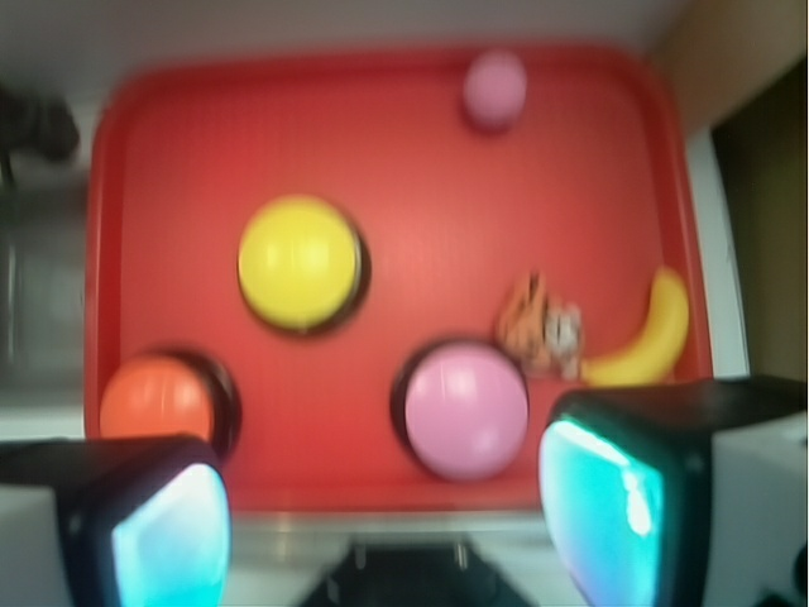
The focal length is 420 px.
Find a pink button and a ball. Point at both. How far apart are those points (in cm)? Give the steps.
Pink button: at (465, 410), depth: about 23.7 cm
Ball: at (496, 89), depth: about 27.1 cm
Gap across the image: about 20.6 cm
Depth gap = 27.1 - 23.7 = 3.4 cm
Distance = sqrt(gap across the image^2 + depth gap^2) = sqrt(20.6^2 + 3.4^2) = 20.9 cm
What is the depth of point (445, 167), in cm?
29.4
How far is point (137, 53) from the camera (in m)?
0.282
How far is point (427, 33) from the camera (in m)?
0.282
